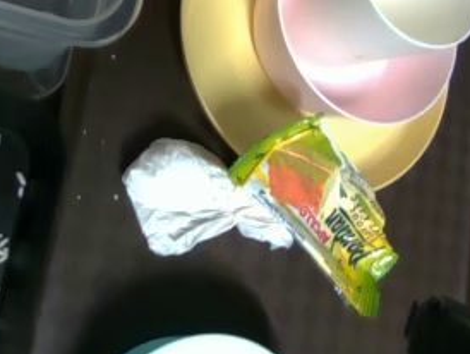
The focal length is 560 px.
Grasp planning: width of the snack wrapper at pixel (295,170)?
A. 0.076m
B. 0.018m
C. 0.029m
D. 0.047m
D
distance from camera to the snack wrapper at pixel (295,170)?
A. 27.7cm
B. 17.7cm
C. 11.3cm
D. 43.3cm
A
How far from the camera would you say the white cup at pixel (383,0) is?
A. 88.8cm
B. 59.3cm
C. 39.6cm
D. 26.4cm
D
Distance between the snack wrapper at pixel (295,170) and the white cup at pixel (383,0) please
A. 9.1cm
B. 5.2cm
A
